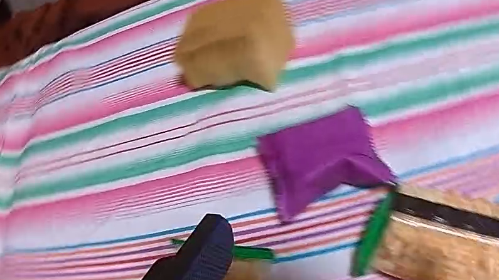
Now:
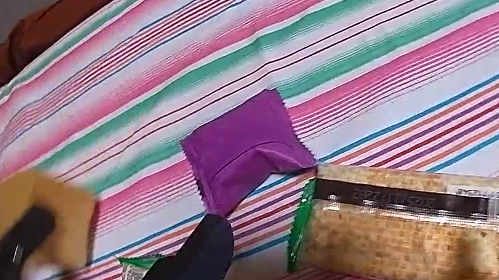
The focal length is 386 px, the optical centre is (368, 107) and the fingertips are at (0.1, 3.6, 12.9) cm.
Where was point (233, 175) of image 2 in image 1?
[315, 178]
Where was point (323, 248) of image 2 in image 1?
[395, 257]
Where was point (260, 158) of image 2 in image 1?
[345, 167]
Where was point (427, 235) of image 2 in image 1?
[491, 255]
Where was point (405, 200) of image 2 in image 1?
[474, 222]
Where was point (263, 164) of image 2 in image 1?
[342, 173]
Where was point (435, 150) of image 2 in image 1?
[498, 184]
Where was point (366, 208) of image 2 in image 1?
[438, 225]
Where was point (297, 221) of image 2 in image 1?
[369, 229]
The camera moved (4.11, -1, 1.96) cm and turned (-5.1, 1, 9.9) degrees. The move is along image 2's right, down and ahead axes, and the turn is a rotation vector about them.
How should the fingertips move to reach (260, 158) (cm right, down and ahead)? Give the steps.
In image 1: (345, 167)
Lens distortion: small
Corrected for the turn = (345, 167) rotated by (5.1, -1, -9.9) degrees = (346, 136)
Disparity in x = 346 - 260 = 86 px
Pixels from centre = 346 - 368 = -22 px
Depth = (focal length * move right - pixels from centre * move ahead) / disparity = (386 * 4.11 - (-22) * 1.96) / 86 = (1586.46 - (-43.12)) / 86 = 1629.58 / 86 = 18.9 cm
Right of the camera ~ -5.5 cm
Down from the camera ~ 2.6 cm
Offset = (right, down, depth) - fingertips = (-5.5, 2.6, 18.9) - (0.1, 3.6, 12.9) = (-5.6, -1.0, 6.0) cm
Between the fingers? no
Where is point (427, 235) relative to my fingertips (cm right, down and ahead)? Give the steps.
In image 1: (491, 255)
Lens distortion: too large to triangulate
Depth ~ 15.3 cm
Right of the camera ~ 2.4 cm
Down from the camera ~ 5.3 cm
Offset = (right, down, depth) - fingertips = (2.4, 5.3, 15.3) - (0.1, 3.6, 12.9) = (2.3, 1.7, 2.4) cm
Between the fingers? no
